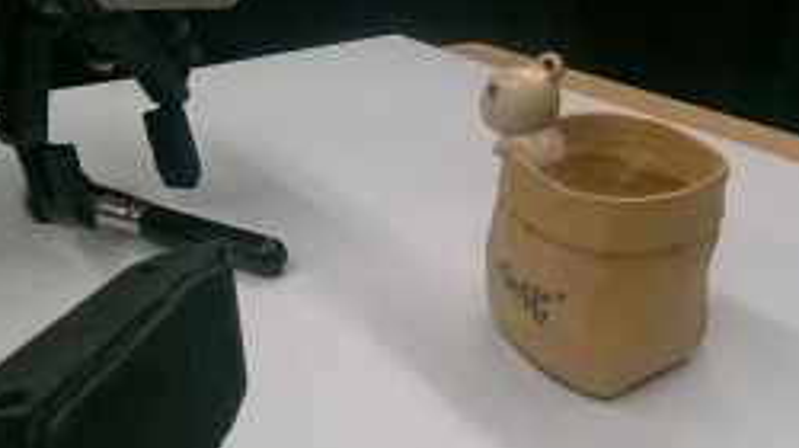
(1) What is the depth value of the black handle at pixel 167,225, in cm? Reply in plain English.
Solution: 32.2 centimetres or so.
(2) Quick check: the tan pot wider than 3.6 centimetres? Return a boolean.
Solution: True
(3) Tell me the distance between the camera and the tan pot. (in cm) Reply in plain English.
Solution: I'd say 20.6 centimetres.
(4) Estimate, in the real 3D scene, the distance from the black handle at pixel 167,225 to the tan pot at pixel 605,225. (in cm) Reply in plain English.
Solution: Somewhere around 21.9 centimetres.
